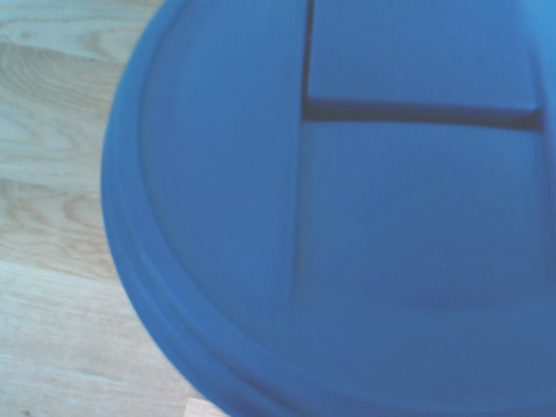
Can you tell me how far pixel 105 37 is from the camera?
0.380 m

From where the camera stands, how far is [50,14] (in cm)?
38.7

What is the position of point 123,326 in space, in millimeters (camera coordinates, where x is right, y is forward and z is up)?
(-89, 302, -70)

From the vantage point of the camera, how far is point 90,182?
33.6cm

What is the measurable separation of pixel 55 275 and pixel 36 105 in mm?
121

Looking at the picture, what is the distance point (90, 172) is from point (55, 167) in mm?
23

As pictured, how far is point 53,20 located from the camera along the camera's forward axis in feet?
1.264

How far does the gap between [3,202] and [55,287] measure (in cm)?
6.7

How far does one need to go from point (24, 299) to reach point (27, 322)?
1.4 centimetres

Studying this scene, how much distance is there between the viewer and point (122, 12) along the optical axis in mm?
389

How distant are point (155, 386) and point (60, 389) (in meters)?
0.051

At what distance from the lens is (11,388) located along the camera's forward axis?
0.288 m

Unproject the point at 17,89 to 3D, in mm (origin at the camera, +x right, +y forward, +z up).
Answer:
(-178, 362, 78)

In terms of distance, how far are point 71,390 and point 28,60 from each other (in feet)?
0.744

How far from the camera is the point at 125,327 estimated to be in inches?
11.89

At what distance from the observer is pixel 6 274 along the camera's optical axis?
1.026 ft

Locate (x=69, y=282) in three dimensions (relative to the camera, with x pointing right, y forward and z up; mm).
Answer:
(-123, 311, -46)

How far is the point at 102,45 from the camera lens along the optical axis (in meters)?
0.377
